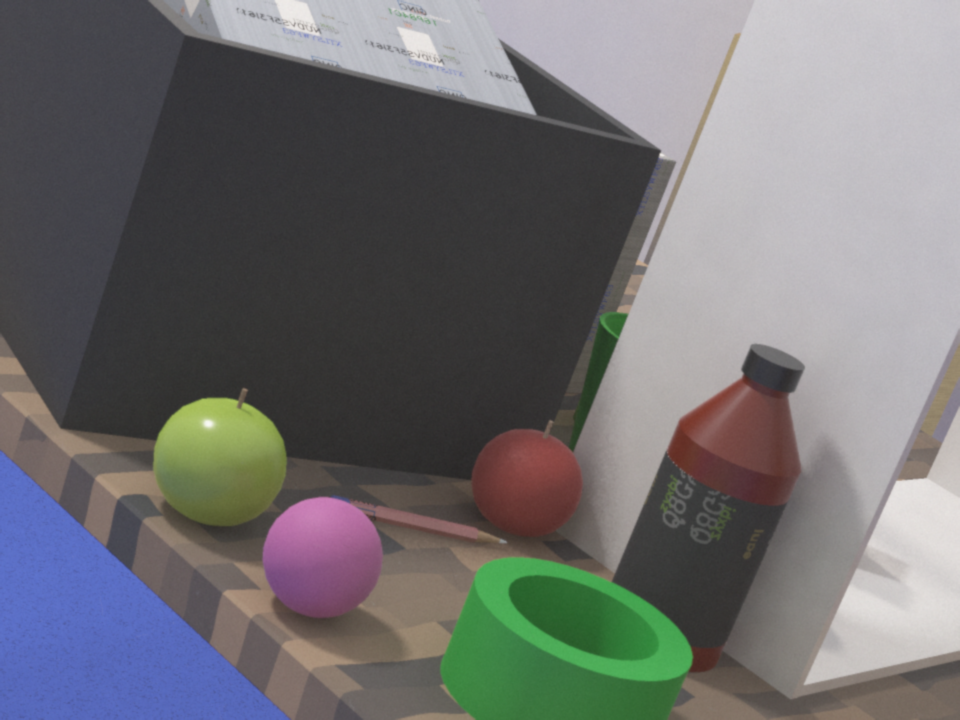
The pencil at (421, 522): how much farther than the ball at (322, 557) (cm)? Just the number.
17.0
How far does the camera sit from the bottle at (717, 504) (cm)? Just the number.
105.6
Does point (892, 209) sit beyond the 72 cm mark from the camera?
Yep.
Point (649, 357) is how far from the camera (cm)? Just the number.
116.3
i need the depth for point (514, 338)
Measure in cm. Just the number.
120.2
